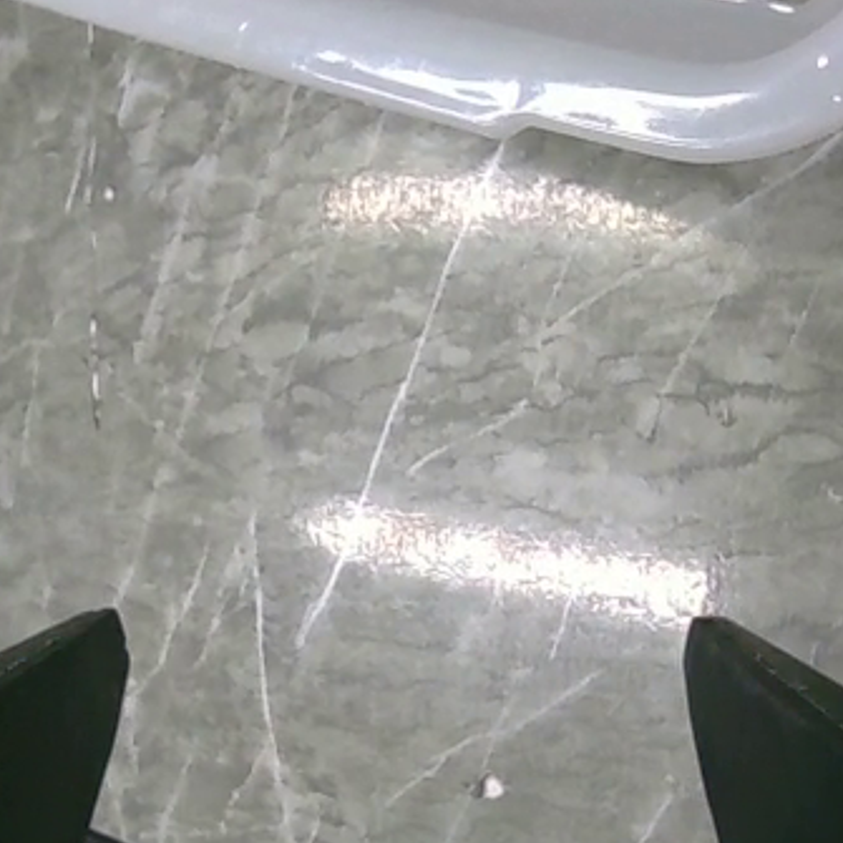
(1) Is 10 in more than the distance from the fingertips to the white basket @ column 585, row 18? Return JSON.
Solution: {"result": true}
